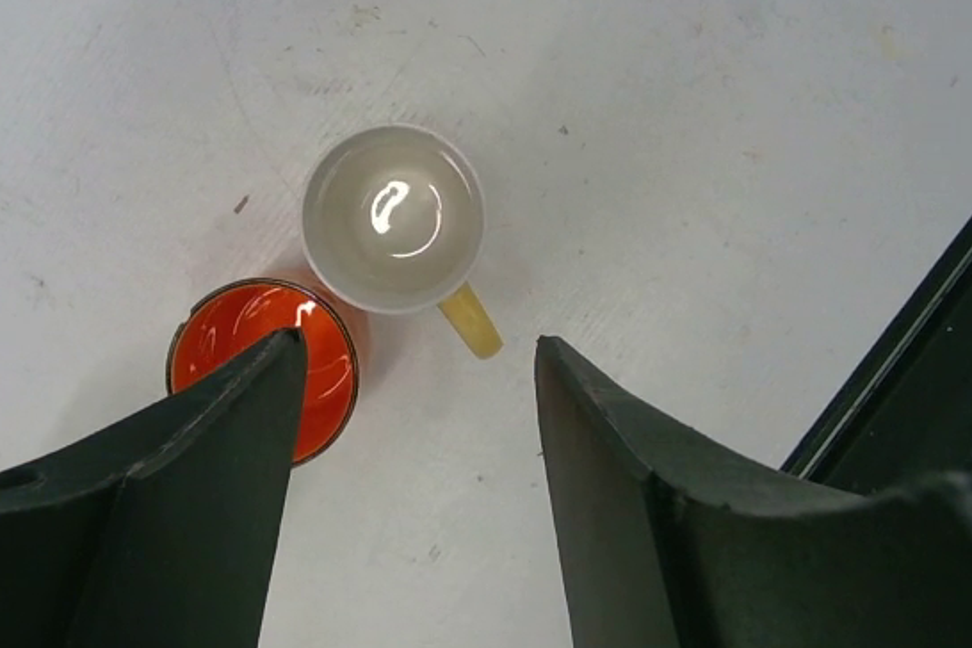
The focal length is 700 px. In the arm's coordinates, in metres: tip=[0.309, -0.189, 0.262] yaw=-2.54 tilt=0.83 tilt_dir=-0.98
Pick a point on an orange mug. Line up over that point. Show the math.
Orange mug: pixel (243, 312)
Going straight down, the gripper lands at: (427, 287)
Offset right in the picture ≈ -0.088 m
Offset up in the picture ≈ -0.016 m
Picture right, in the arm's axes = (cos(yaw), sin(yaw)) = (cos(-2.54), sin(-2.54)) = (-0.824, -0.566)
Picture up, in the arm's axes = (-sin(yaw), cos(yaw)) = (0.566, -0.824)
Move = offset right * picture right + offset up * picture up = -0.088 * (-0.824, -0.566) + (-0.016) * (0.566, -0.824) = (0.063, 0.063) m
New position = tip + move = (0.309, -0.189) + (0.063, 0.063) = (0.372, -0.126) m
Length of the move = sqrt(0.063^2 + 0.063^2) = 0.089 m
Lined up before the move (within 0.02 m)? 0.089 >= 0.02, so no
